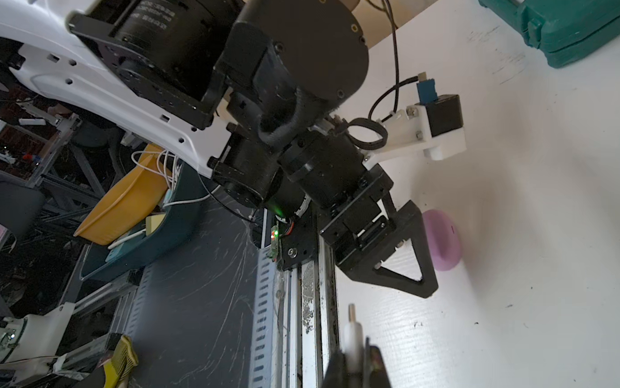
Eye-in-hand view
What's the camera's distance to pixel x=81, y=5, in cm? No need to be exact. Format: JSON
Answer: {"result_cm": 22}
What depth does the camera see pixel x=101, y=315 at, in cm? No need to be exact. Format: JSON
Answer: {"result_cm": 77}
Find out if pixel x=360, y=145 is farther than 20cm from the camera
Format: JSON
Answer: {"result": true}
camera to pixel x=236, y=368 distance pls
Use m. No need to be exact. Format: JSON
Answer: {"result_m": 0.42}
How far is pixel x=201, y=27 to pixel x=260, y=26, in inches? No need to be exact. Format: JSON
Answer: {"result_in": 2}
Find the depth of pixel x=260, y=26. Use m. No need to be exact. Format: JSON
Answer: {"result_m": 0.16}
